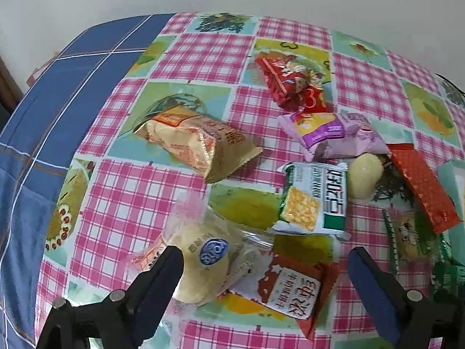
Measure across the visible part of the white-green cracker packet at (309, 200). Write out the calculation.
Physical size ≈ 5.4 cm
Opposite edges: (281, 200), (347, 201)
Size in pixels = √((347 − 281)² + (201 − 200)²) = 66 px
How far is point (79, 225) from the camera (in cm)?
16.5
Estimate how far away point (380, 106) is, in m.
0.27
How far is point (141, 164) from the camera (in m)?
0.20
